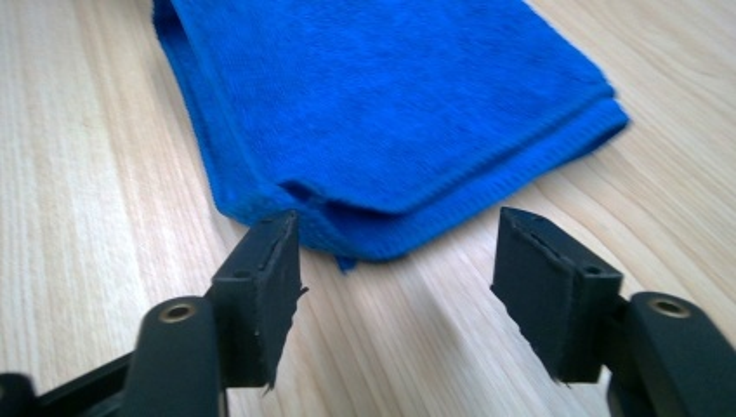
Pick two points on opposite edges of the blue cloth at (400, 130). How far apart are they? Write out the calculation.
Physical span ≈ 16.6 cm
Edges: (195, 130), (620, 130)
Apparent span = 620 − 195 = 425 px
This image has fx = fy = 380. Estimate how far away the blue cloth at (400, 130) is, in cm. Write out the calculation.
Depth = focal length × physical span ÷ apparent span = 380 × 16.6 ÷ 425 = 14.8 cm
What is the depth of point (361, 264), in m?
0.131
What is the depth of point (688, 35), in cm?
20.5
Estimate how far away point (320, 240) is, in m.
0.127
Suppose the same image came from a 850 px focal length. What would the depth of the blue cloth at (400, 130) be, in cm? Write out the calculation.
Depth = focal length × physical span ÷ apparent span = 850 × 16.6 ÷ 425 = 33.2 cm
